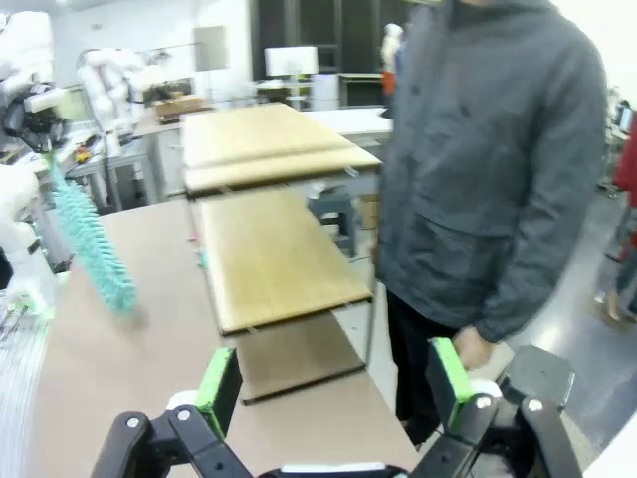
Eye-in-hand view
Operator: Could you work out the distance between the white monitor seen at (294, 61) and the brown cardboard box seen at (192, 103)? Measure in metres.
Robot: Somewhere around 3.101 meters.
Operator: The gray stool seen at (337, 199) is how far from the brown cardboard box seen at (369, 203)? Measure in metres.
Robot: My estimate is 0.469 meters.
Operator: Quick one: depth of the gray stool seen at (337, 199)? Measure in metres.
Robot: It's about 2.263 meters away.
